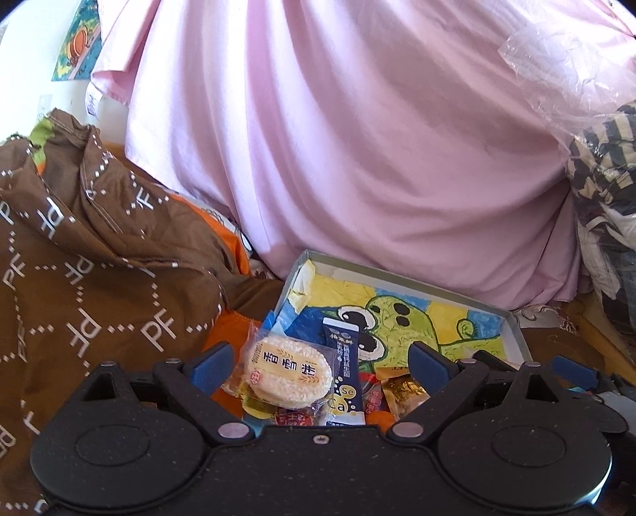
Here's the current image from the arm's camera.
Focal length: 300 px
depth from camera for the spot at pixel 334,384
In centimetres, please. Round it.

26 cm.

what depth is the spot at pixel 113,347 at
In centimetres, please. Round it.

19 cm.

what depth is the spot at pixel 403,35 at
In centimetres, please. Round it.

32 cm.

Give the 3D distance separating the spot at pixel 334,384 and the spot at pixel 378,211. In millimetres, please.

257 mm.

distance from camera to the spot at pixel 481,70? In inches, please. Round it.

14 in.

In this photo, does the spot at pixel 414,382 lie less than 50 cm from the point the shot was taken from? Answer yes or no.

Yes.

